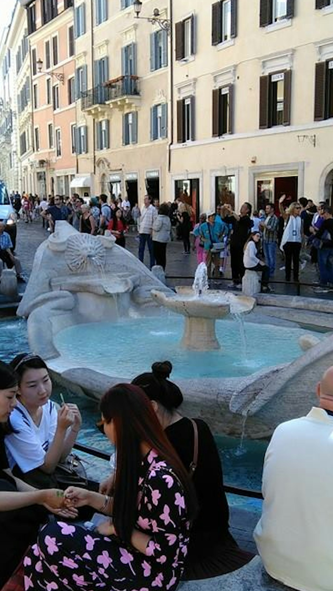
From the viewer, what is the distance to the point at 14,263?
580 inches

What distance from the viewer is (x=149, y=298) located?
1016 cm

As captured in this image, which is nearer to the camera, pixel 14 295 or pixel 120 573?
pixel 120 573

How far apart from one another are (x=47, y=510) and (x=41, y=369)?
2.73 ft

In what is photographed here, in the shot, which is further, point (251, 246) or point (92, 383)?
point (251, 246)

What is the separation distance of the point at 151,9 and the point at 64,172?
14423mm

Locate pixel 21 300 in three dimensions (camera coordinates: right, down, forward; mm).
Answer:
(-2146, 70, 10645)

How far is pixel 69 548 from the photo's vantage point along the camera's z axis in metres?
2.84

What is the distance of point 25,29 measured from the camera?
5353 centimetres

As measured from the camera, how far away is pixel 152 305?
33.6 feet

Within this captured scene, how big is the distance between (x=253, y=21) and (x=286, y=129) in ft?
13.8

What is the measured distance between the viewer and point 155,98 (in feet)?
104

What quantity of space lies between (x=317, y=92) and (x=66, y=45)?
24651 mm

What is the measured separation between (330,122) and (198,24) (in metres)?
8.74

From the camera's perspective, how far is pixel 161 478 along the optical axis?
272cm

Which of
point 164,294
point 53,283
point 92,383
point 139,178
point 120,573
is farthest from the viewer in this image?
point 139,178

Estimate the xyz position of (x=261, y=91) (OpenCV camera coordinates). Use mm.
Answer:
(3122, -6738, 24206)

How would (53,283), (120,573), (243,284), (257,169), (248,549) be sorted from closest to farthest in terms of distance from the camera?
(120,573)
(248,549)
(53,283)
(243,284)
(257,169)

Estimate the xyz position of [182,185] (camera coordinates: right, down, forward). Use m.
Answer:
(0.66, -4.47, 29.52)

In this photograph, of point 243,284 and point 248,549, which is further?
point 243,284

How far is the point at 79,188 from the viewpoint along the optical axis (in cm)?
4036

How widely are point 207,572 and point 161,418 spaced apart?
70cm

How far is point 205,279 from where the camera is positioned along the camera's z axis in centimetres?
921
